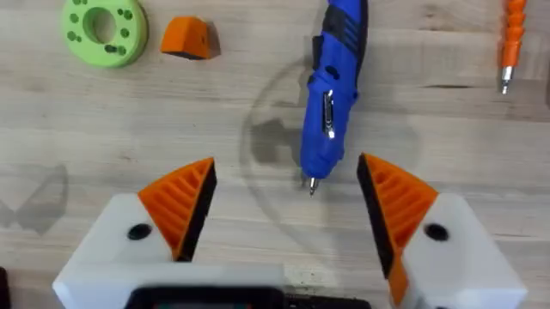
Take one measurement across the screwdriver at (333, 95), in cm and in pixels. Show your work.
True span: about 5.1 cm
Edge pixels: (307, 92), (356, 99)
Apparent span = sqrt((356 - 307)^2 + (99 - 92)^2) = 49 px
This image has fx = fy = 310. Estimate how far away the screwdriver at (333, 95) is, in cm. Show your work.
Distance from the camera = focal length * true span / apparent span = 310 * 5.1 / 49 = 32.3 cm
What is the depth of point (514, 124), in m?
0.354
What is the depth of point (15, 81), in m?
0.380
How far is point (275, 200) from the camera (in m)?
0.389
